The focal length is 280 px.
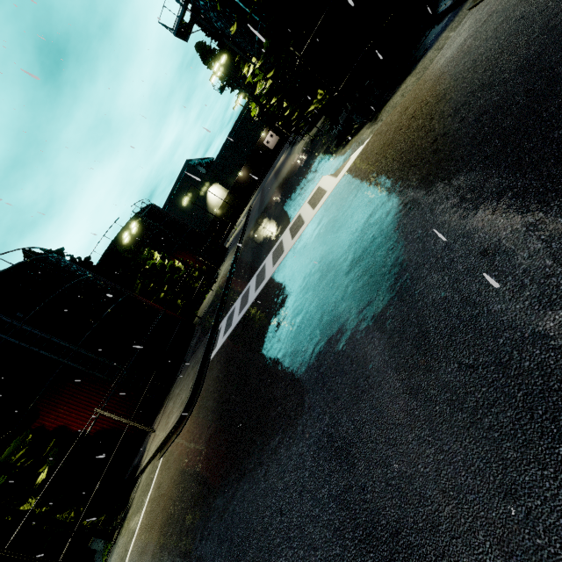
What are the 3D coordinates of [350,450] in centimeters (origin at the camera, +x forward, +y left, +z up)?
(334, -83, -201)

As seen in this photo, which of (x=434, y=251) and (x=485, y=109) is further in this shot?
(x=485, y=109)

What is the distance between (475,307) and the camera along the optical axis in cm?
290

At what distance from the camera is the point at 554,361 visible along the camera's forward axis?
212cm

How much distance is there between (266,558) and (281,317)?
4839 mm

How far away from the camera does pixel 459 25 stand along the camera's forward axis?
750 centimetres

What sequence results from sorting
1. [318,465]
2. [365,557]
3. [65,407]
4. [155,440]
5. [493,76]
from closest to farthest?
1. [365,557]
2. [318,465]
3. [493,76]
4. [155,440]
5. [65,407]

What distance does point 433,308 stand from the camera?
3.37 m

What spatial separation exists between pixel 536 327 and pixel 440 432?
122 centimetres

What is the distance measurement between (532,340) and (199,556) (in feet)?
20.5

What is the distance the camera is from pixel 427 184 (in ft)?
16.0

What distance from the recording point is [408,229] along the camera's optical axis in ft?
15.3

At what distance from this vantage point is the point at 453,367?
9.11 feet

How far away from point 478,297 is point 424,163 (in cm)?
344

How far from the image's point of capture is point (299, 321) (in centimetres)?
650

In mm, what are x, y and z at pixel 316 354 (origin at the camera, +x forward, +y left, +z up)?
(5121, -648, -1336)

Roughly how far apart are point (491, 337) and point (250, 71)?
2983cm

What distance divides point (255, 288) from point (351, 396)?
8.88 m

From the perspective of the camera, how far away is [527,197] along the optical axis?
3049 mm

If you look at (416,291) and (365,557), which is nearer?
(365,557)

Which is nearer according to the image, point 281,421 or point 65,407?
point 281,421

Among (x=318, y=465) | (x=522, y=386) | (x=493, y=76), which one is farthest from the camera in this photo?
(x=493, y=76)

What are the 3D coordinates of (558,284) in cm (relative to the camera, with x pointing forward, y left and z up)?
(236, -233, -3)
